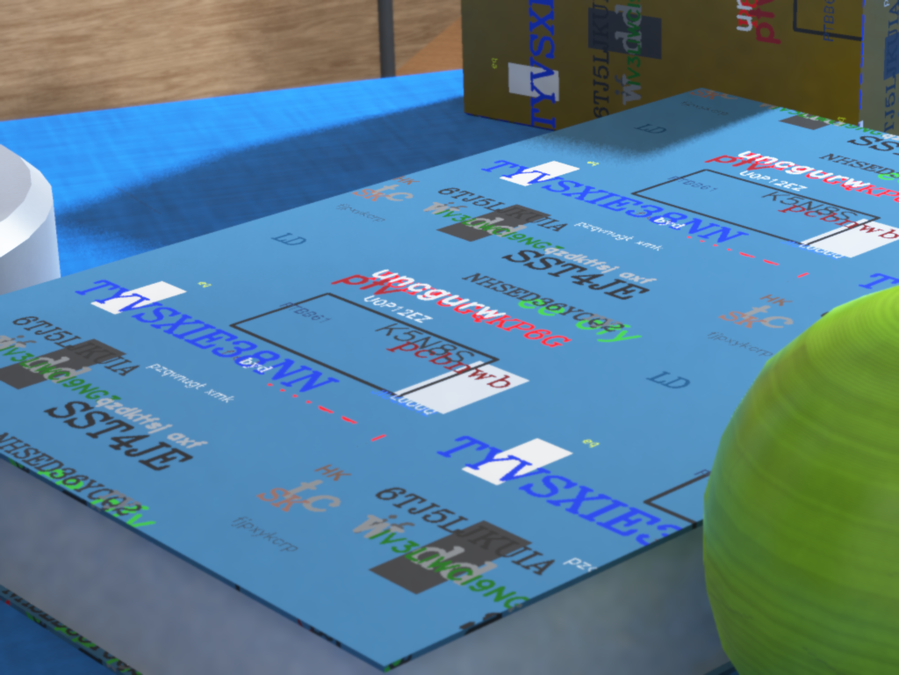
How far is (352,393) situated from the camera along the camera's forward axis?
15.12 inches

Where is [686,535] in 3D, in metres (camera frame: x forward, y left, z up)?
(0.338, -0.035, -0.029)

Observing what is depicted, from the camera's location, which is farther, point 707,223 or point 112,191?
point 112,191

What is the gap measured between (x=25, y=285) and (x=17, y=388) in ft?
0.226

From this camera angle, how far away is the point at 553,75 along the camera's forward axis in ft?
2.008

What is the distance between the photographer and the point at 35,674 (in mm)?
358

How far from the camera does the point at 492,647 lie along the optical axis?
1.035 ft

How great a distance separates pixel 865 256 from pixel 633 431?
3.63 inches

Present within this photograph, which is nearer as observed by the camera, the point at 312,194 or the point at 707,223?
the point at 707,223

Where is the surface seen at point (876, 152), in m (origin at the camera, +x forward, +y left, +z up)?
(0.498, -0.092, 0.040)

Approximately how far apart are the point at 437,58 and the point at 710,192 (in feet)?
5.030

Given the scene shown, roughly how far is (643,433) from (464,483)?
0.033m

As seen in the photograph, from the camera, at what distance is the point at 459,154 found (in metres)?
0.602

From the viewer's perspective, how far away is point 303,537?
13.19 inches

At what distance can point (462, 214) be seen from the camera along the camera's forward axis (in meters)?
0.469

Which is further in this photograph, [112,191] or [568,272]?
[112,191]

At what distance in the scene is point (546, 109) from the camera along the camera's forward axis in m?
0.617

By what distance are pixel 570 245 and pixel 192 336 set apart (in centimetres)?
8.1

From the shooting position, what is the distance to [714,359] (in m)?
0.393

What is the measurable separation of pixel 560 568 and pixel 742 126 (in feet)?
0.713

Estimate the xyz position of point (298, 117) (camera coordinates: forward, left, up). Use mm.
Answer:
(639, 42, 61)

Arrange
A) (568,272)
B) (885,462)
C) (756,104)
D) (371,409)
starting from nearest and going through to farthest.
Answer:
1. (885,462)
2. (371,409)
3. (568,272)
4. (756,104)

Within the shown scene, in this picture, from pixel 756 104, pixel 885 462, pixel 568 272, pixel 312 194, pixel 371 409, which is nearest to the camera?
pixel 885 462
